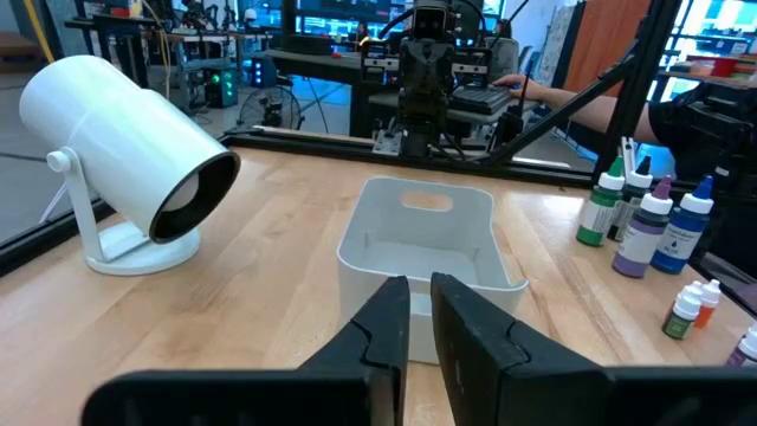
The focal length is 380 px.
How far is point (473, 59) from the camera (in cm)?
54.3
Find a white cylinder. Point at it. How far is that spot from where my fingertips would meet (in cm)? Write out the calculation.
Where the fingertips would meet: pixel (416, 284), depth ~ 11.0 cm
White cylinder: pixel (143, 148), depth ~ 31.5 cm
Forward = object depth - fingertip depth = 31.5 - 11.0 = 20.5 cm
Right of the fingertips ~ -20.7 cm
Down from the fingertips ~ -7.6 cm
Straight-line distance = sqrt(forward**2 + right**2 + down**2) = sqrt(20.5**2 + (-20.7)**2 + (-7.6)**2) = 30.1 cm
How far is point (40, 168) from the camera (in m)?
2.50
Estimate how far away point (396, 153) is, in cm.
75.2
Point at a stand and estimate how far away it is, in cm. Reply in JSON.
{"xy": [122, 253], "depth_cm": 37.2}
